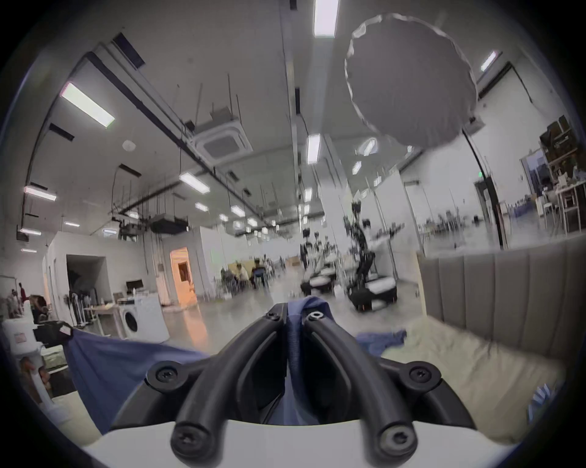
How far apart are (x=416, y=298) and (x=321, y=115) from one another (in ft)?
19.363

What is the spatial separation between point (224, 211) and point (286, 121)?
16.958 feet

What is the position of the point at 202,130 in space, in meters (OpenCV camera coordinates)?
(-1.672, -1.923, 2.564)

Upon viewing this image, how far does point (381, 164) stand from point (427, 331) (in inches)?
346.10

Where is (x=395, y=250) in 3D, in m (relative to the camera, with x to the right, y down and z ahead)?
(1.936, 0.303, 2.908)

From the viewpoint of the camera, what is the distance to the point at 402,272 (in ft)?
9.160

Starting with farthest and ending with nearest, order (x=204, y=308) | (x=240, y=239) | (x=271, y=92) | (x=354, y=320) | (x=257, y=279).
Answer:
(x=240, y=239), (x=257, y=279), (x=204, y=308), (x=271, y=92), (x=354, y=320)

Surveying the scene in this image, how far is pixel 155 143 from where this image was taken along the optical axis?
387.8cm

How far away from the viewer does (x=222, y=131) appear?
2.601m

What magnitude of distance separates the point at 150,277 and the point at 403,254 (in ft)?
28.814

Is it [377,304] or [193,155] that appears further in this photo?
[193,155]

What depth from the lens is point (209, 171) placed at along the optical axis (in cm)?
425.5

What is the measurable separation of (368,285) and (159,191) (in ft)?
20.018

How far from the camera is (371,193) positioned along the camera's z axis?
3286 millimetres

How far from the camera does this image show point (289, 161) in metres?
7.246

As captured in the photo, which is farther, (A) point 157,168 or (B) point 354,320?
(A) point 157,168

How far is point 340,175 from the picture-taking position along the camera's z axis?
629.7 cm

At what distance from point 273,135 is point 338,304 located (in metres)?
5.781

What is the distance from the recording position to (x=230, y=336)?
240.7 cm

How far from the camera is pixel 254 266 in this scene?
6.690 metres

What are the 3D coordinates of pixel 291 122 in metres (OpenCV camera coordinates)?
(-0.024, -3.036, 4.082)

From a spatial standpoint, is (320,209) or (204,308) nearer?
(204,308)

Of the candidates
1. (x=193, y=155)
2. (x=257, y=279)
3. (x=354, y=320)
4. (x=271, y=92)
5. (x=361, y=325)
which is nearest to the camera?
(x=361, y=325)
